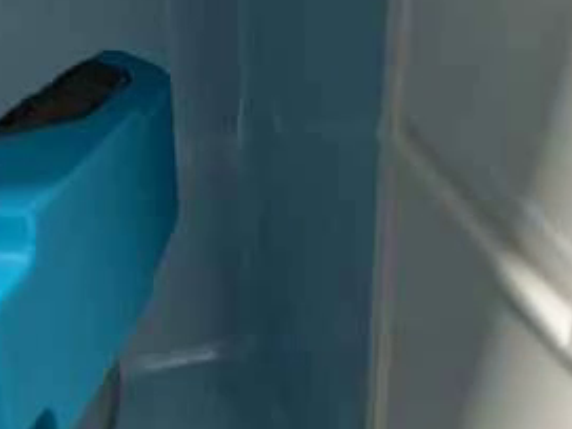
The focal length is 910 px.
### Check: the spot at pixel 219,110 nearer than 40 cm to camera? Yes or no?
yes

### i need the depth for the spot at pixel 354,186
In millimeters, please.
about 205 mm

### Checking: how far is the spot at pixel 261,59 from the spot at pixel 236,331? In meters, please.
about 0.116 m

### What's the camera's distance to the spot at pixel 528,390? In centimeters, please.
about 13.8 cm

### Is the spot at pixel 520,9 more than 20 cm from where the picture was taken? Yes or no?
no

